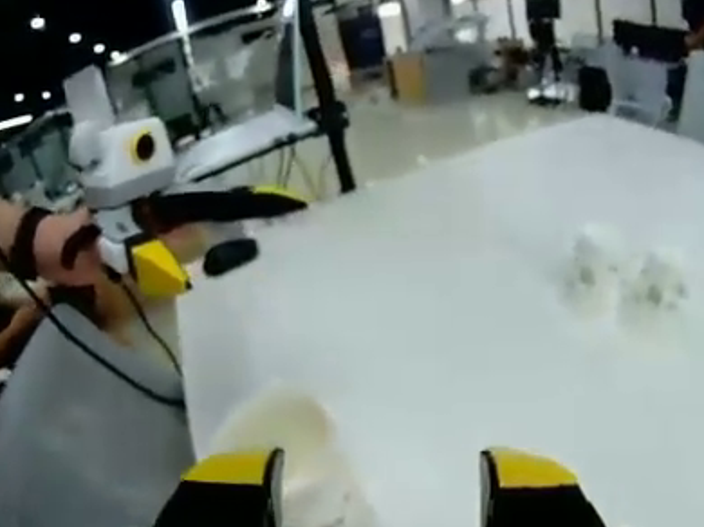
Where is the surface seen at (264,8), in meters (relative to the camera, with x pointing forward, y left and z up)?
(5.152, 1.491, 4.191)

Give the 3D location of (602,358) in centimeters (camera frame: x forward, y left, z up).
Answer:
(28.8, -22.7, -8.5)

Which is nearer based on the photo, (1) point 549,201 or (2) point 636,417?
(2) point 636,417

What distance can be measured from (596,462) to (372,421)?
0.614ft

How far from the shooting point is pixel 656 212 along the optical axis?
45.8 centimetres

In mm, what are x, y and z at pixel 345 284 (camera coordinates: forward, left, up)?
(483, 8, -26)

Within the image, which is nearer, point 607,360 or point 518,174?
point 607,360

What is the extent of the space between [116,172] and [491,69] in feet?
19.069

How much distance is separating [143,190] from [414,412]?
289 millimetres

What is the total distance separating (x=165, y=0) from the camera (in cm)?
426.6

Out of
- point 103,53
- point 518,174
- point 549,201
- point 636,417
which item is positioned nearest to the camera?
point 636,417

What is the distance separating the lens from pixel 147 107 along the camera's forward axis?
5.369 m

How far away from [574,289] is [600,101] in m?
4.180

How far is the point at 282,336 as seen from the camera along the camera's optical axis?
426mm

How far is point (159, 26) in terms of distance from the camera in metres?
4.715

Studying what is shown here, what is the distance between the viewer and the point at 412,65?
15.968 ft

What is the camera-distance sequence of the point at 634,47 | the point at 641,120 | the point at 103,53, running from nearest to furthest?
the point at 641,120, the point at 634,47, the point at 103,53

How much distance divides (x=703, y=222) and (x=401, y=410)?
21.44 inches

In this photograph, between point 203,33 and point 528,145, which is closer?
point 528,145

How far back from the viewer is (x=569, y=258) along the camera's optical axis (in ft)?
1.374

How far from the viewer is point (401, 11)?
202.39 inches

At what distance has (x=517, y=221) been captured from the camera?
0.519 m

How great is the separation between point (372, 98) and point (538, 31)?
282.0 centimetres
